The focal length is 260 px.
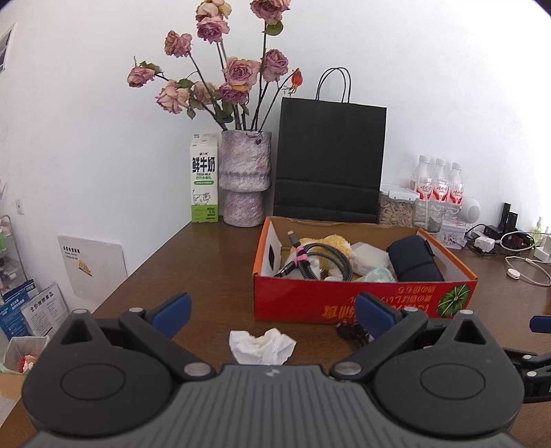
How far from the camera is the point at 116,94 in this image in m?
0.66

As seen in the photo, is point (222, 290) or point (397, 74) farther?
point (397, 74)

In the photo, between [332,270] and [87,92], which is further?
[87,92]

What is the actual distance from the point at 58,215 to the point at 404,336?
1.26 metres

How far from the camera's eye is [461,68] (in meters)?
0.52

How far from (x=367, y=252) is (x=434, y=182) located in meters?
0.39

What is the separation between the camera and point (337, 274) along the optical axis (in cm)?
39.9

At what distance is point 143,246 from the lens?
835 mm

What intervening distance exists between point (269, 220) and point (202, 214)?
248mm

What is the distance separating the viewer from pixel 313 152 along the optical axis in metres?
0.57

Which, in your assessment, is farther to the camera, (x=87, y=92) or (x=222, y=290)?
(x=87, y=92)

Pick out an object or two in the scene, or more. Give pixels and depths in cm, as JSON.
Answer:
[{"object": "crumpled white tissue", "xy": [261, 346], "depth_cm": 25.4}, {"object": "milk carton", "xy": [205, 179], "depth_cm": 63.1}, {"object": "red cardboard box", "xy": [310, 296], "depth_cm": 29.6}]

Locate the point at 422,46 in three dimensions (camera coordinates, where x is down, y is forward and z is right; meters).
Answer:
(-0.547, 0.519, 0.442)

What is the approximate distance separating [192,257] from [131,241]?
0.51 m

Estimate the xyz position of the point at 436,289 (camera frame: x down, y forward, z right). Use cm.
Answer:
(7.9, 28.7, 21.7)

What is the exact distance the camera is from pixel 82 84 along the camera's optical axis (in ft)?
2.11

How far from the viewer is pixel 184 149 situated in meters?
0.70

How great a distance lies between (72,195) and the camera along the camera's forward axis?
799 mm
